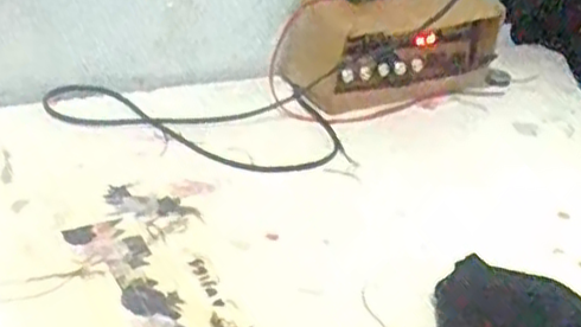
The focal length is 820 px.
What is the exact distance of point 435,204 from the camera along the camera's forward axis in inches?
22.95

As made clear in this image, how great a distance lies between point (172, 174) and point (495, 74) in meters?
0.34

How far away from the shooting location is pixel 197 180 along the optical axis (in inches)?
23.00

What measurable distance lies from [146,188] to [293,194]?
0.10m

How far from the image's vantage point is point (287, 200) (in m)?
0.57

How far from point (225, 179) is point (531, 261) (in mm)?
220

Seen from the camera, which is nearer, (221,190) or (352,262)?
(352,262)

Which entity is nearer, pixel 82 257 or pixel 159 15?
pixel 82 257

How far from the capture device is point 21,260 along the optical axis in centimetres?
49.0

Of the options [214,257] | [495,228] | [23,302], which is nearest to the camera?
[23,302]

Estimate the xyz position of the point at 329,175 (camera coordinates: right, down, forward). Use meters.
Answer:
(0.028, 0.009, 0.608)

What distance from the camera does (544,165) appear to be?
0.65 metres

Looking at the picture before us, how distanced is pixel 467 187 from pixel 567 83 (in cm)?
24.7

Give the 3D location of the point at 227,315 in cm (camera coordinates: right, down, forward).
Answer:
(-3.7, 8.8, 47.2)

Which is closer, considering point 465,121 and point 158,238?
point 158,238

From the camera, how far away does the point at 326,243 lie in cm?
53.4

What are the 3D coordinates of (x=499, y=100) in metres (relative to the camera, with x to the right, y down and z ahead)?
(0.186, -0.056, 0.735)

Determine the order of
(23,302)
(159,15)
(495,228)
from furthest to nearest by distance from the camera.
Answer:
(159,15), (495,228), (23,302)

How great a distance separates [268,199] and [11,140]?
198mm

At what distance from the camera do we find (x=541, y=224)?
58.3cm

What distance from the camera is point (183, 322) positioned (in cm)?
46.3

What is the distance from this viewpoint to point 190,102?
68.5cm

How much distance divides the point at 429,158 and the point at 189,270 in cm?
23.1
